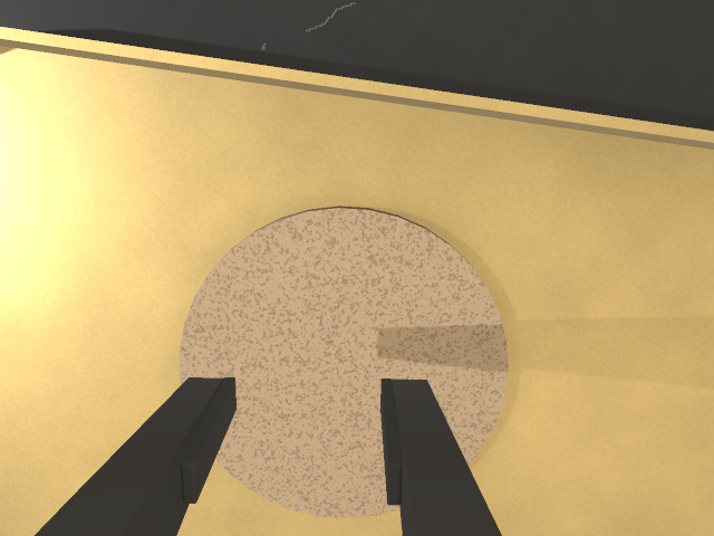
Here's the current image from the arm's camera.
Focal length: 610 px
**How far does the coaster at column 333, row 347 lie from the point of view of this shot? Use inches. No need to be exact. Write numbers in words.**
six inches

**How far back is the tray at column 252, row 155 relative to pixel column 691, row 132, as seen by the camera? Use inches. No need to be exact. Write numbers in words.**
one inch

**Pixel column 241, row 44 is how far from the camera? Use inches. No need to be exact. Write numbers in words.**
six inches

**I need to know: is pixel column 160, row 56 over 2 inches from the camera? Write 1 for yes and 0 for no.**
1

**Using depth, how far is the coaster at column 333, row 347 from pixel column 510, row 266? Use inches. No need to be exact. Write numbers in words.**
two inches

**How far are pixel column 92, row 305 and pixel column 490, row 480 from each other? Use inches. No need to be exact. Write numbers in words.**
five inches

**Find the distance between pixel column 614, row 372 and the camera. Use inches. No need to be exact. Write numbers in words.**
six inches

